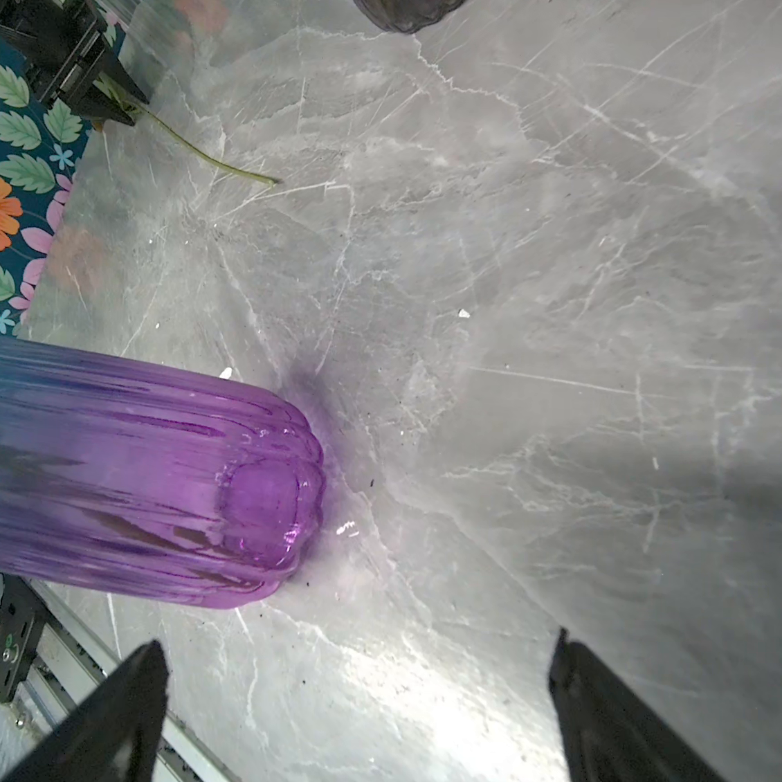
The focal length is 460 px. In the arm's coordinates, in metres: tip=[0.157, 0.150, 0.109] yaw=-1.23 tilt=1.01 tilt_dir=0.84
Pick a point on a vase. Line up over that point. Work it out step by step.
Vase: pixel (134, 491)
Where the gripper would land: (517, 643)
Offset right in the image ≈ -0.110 m
Offset up in the image ≈ 0.049 m
Image right, in the arm's axes = (cos(yaw), sin(yaw)) = (cos(-1.23), sin(-1.23)) = (0.334, -0.942)
Image up, in the arm's axes = (-sin(yaw), cos(yaw)) = (0.942, 0.334)
Move = offset right × image right + offset up × image up = -0.110 × (0.334, -0.942) + 0.049 × (0.942, 0.334) = (0.009, 0.120) m
Goal = tip + move = (0.157, 0.150) + (0.009, 0.120) = (0.166, 0.270) m
Length of the move = √(0.009² + 0.120²) = 0.120 m
Lined up before the move (within 0.02 m)? 0.120 ≥ 0.02, so no
